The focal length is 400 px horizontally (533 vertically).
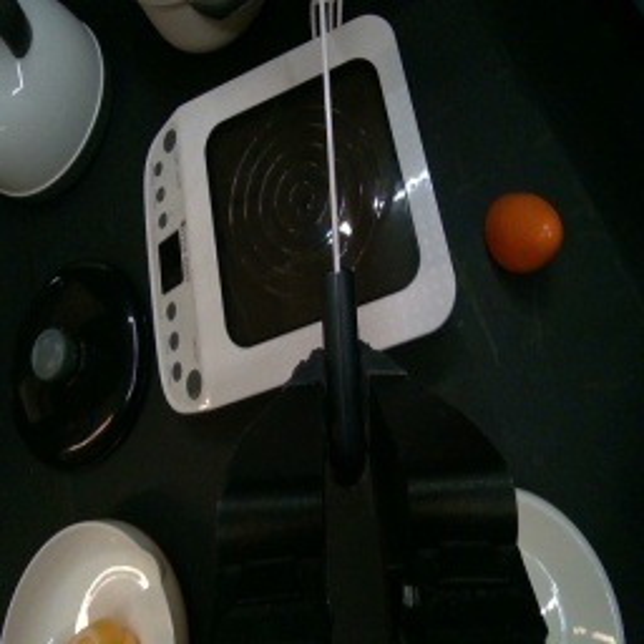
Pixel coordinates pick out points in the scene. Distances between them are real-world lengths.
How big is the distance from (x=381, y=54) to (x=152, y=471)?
9.10 inches

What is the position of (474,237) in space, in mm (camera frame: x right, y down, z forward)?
(84, -34, 220)

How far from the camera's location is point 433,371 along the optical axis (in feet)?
0.70

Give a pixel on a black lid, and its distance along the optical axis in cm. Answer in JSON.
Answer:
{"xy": [76, 360], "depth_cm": 24.7}

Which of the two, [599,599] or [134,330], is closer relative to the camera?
[599,599]

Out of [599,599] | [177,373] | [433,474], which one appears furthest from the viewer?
[177,373]

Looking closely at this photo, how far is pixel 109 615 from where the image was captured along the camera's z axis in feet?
0.75

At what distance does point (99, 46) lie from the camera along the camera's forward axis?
0.30m

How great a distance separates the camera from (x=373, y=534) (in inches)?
8.30

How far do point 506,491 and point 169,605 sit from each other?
0.662ft

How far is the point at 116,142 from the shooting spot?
11.29 inches

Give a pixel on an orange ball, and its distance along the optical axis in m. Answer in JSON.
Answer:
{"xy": [524, 232], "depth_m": 0.193}

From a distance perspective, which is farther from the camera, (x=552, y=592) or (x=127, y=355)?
(x=127, y=355)

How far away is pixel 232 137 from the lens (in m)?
0.24

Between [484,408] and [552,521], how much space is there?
48 millimetres

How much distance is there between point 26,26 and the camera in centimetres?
24.2

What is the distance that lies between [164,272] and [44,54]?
13.6 cm

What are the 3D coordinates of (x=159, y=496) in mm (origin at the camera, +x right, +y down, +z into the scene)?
(-100, 80, 238)

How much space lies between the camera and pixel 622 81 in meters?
0.22

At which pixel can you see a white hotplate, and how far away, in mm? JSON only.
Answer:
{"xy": [262, 240], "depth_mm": 225}
